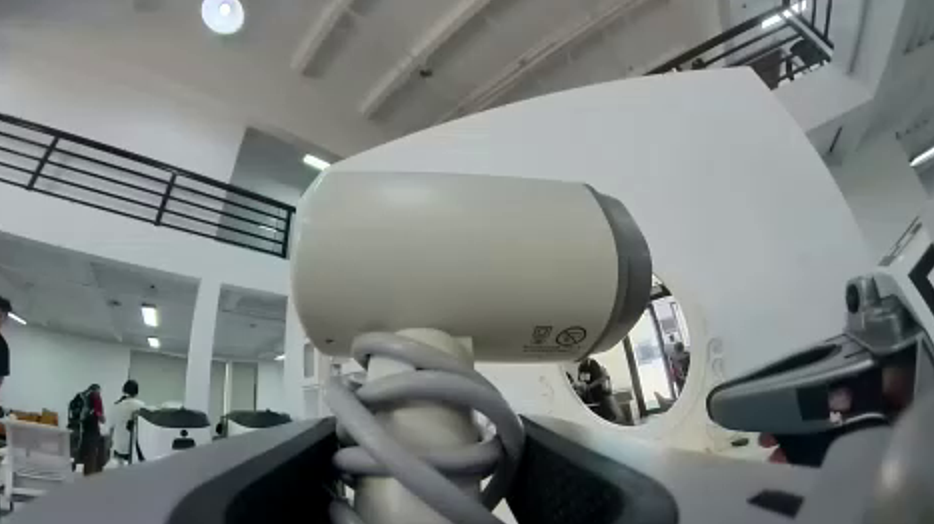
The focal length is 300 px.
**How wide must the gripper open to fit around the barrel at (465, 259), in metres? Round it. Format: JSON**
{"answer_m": 0.05}

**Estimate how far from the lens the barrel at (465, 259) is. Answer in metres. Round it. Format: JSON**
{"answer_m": 0.08}

